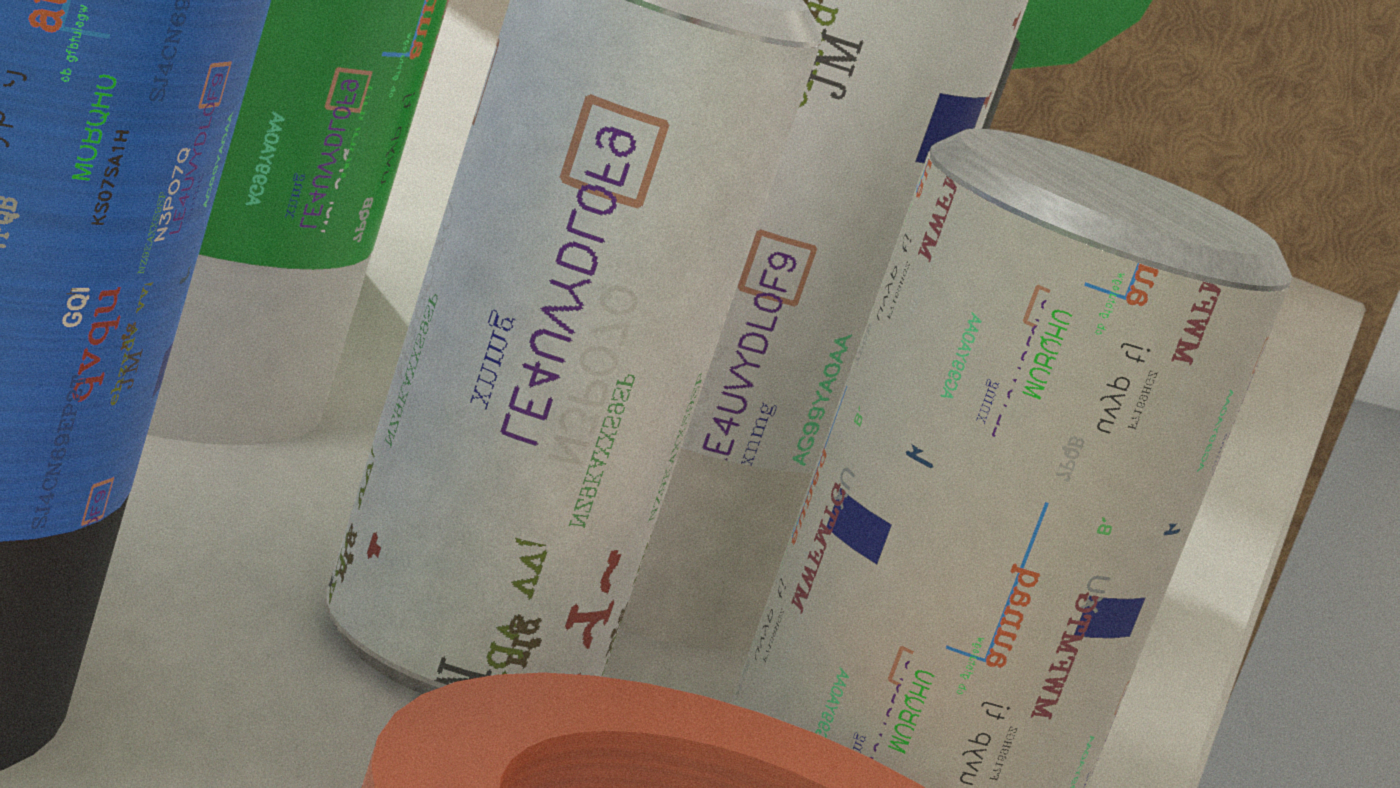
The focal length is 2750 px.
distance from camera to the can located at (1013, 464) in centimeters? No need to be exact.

45 cm.

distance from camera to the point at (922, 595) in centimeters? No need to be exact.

46 cm.

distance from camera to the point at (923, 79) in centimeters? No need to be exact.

52 cm.

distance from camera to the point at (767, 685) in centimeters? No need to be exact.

49 cm.

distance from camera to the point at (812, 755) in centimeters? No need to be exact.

45 cm.

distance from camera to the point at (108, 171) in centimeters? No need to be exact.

38 cm.

